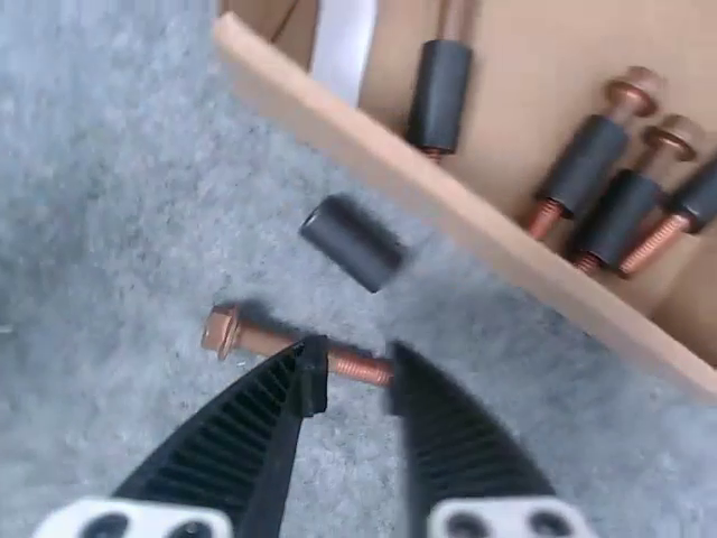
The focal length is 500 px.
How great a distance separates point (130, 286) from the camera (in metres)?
0.176

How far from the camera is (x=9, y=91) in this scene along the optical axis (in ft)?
0.530

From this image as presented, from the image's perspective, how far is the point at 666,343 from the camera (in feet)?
0.438

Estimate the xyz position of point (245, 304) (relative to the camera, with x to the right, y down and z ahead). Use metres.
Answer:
(-0.045, 0.013, 0.183)

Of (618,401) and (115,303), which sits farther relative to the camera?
(618,401)

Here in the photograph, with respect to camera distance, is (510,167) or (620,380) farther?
(620,380)

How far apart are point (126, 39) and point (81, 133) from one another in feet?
0.112

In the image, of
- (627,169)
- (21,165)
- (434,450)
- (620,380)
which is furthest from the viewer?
(620,380)

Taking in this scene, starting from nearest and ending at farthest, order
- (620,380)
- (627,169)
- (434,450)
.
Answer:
(434,450) → (627,169) → (620,380)

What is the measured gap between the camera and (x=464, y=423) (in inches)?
3.85

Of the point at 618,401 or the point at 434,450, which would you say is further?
the point at 618,401

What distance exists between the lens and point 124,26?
0.165 meters

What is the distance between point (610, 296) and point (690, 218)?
0.291 ft

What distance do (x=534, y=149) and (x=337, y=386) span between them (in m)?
0.117

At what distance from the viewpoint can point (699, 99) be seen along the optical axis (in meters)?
0.199

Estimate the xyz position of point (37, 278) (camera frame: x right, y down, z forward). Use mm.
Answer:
(-112, 3, 171)

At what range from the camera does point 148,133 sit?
170mm

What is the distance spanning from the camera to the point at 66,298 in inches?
6.82

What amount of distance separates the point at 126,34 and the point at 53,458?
14.9 cm

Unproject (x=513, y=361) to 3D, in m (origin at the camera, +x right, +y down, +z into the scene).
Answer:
(0.058, 0.037, 0.203)

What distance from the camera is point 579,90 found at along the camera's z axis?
0.190 m

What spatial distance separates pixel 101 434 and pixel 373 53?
0.546ft

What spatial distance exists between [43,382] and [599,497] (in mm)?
226
